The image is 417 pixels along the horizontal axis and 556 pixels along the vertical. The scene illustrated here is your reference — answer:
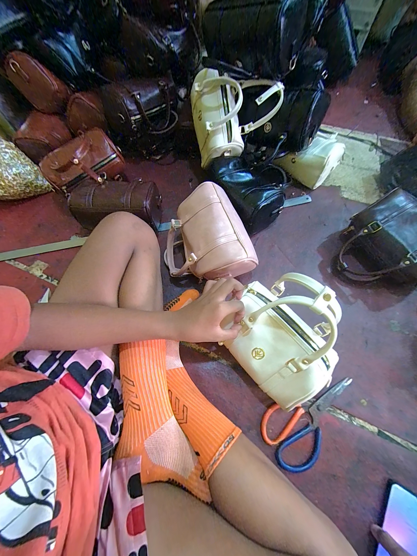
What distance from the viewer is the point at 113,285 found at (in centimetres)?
37.8

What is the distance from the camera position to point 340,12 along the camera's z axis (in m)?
0.812

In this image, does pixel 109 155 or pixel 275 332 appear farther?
pixel 109 155

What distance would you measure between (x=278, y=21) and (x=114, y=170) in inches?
21.38

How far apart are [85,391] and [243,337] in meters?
0.288

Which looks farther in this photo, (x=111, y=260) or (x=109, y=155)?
(x=109, y=155)

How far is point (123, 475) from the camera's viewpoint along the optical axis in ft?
0.951

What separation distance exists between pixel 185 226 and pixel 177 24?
0.687 meters

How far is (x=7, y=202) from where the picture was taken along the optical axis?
0.713 m

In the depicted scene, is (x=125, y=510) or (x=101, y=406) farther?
(x=101, y=406)

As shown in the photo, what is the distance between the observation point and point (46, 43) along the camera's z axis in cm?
59.1

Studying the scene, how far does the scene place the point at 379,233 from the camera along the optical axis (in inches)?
19.85

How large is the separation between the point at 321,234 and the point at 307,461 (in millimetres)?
561

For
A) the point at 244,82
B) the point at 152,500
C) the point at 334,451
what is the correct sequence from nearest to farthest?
the point at 152,500
the point at 334,451
the point at 244,82

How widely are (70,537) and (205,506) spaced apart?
176 mm

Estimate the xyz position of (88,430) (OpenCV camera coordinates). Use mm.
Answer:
(-175, 221, 292)

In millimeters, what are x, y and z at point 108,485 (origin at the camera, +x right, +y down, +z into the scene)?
(-137, 284, 275)

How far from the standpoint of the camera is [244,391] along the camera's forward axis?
0.438 m

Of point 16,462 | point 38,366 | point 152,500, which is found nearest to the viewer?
point 16,462

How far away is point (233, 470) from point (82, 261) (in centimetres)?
44.3

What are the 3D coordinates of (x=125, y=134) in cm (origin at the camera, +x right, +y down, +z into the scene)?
(-29.2, -50.6, 70.8)

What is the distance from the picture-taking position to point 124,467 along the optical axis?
0.301 m

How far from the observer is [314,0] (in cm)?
48.2
